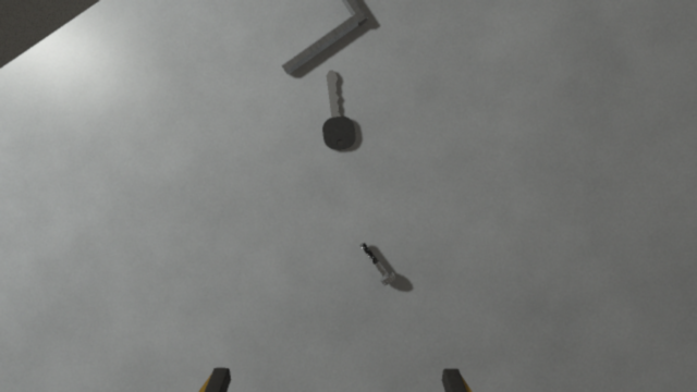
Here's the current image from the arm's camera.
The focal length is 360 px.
Question: Where does the bolt sit, left or right, with respect to the gripper?
Answer: right

Question: how to center the jaws on the hex key near <329, 37>? left or right, up or down, how much
Answer in mm.
Answer: left: 6, up: 129

Question: Is the key near <337, 122> inside 400mm of the manipulator's finger tips? (Y/N)
Answer: Y.

Question: In the wrist view, how should the gripper be shifted to sit in line with point <156, 121>? Answer in mm.
Answer: left: 121, up: 78

Question: What is the depth gap between the gripper fingertips and the hex key near <329, 37>, along the approach direction only? Answer in mm. Leave out the unit.
Answer: 135

Question: whats the distance to point <566, 328> from the gripper fingers
Answer in mm. Leave out the unit.
Answer: 168

Question: What is the Euclidean distance from the gripper fingertips to point <123, 343>? Answer in mm. Leave out the unit.
Answer: 184

